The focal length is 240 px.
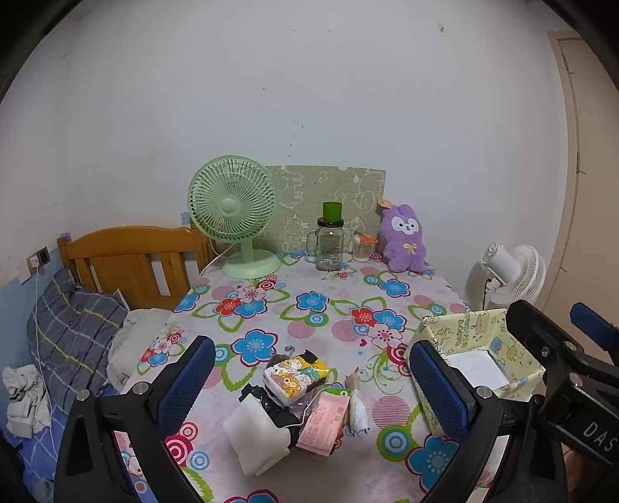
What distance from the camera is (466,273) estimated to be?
0.843m

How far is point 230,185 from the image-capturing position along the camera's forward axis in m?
0.470

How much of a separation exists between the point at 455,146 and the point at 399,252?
0.441m

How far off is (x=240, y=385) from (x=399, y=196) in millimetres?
692

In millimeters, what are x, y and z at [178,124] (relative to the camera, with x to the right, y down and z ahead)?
(-431, -472, 575)

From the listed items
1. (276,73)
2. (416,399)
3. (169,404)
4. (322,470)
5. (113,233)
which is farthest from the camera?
(113,233)

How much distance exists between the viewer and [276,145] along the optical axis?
0.637m

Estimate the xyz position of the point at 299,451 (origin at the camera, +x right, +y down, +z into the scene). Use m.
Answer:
(-0.016, 0.221, 0.230)

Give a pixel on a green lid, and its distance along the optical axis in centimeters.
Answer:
(332, 211), 60.6 centimeters

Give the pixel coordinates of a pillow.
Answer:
[74, 329]

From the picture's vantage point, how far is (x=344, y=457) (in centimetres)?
22.0

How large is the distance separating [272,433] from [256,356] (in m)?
0.178

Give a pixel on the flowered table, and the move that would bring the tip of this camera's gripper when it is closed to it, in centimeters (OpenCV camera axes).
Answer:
[310, 310], offset (-0.4, 4.9, 37.0)

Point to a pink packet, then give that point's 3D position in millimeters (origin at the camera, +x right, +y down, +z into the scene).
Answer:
(323, 424), at (13, 180, 237)

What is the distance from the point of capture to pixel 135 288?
79.5cm

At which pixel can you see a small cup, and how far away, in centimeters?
[364,248], 70.0 centimeters

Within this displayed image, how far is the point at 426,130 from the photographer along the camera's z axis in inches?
23.91

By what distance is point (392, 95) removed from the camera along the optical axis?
560 millimetres

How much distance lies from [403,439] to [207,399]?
27.8 cm

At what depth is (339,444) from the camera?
237 millimetres

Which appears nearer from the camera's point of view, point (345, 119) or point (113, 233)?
point (345, 119)

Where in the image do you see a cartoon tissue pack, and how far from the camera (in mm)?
(296, 375), 264 mm

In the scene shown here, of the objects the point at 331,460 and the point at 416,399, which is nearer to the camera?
the point at 331,460
